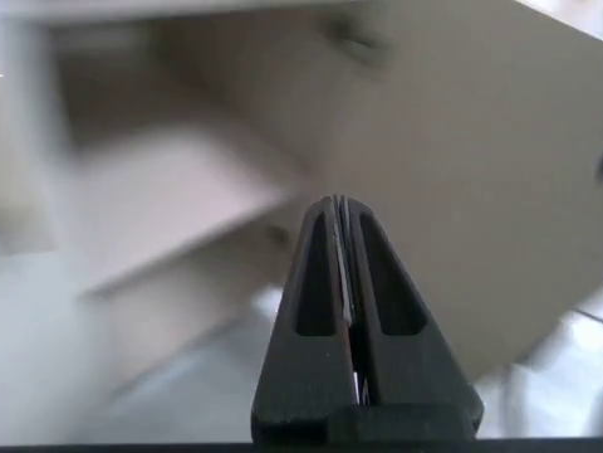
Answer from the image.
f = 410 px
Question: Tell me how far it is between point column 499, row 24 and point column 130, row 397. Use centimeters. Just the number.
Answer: 80.6

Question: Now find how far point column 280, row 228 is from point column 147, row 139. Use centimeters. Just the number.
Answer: 27.5

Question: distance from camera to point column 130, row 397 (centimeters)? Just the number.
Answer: 75.1

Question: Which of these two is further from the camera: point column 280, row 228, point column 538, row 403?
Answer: point column 538, row 403

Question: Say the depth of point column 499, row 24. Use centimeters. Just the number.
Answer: 39.5

